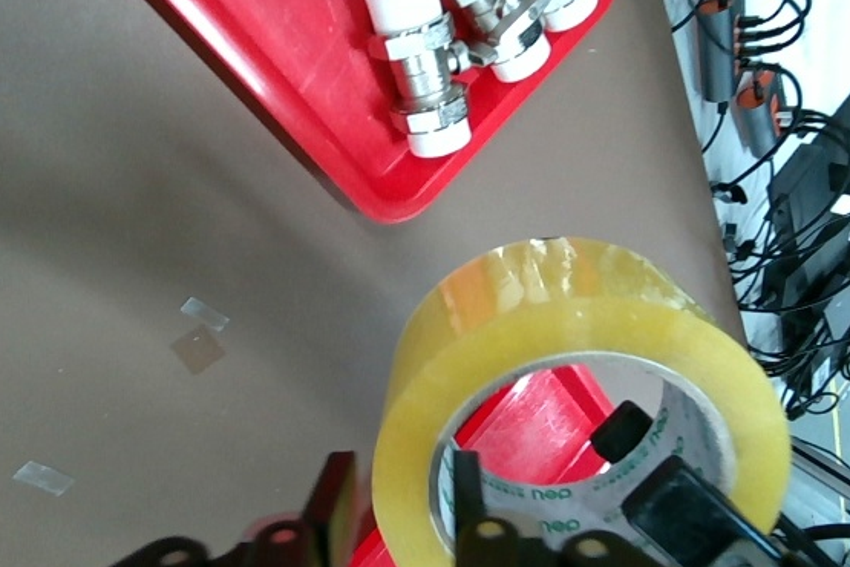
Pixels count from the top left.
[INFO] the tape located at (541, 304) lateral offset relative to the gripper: right by 3.3 cm
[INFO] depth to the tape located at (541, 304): 13.3 cm
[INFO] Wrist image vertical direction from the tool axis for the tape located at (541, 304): up
